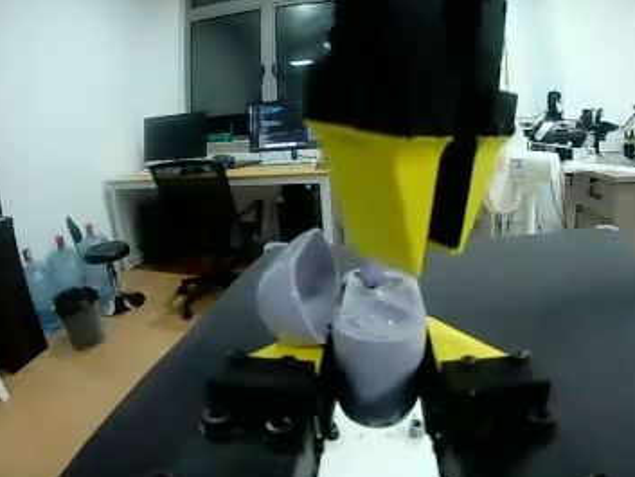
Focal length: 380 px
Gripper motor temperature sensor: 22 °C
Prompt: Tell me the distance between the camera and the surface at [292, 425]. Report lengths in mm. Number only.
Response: 75

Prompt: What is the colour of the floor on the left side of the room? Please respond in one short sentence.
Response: The floor is light brown.

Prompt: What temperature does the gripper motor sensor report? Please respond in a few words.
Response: 22 °C

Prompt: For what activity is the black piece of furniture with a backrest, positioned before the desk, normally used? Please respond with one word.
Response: Sitting

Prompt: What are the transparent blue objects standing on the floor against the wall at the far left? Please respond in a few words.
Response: Large water bottles

